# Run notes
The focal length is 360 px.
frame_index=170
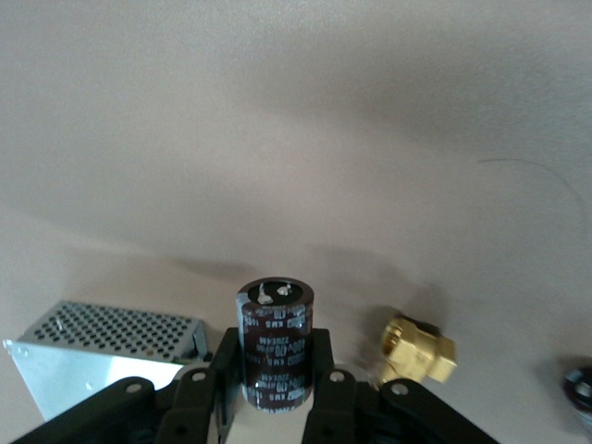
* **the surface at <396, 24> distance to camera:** 14.5 centimeters
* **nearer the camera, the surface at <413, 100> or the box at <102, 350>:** the surface at <413, 100>
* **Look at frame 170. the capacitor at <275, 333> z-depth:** 13.2 centimeters
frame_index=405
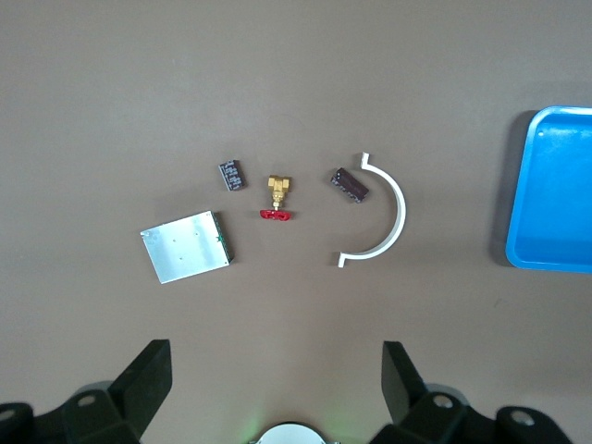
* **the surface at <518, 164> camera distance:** 59.6 centimeters
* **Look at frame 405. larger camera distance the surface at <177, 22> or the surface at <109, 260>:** the surface at <109, 260>
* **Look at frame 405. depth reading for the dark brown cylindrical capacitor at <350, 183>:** 59.1 centimeters
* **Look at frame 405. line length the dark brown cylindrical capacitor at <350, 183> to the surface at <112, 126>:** 41.6 centimeters
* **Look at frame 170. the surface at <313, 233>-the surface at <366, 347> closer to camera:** the surface at <313, 233>
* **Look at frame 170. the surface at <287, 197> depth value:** 18.7 centimeters
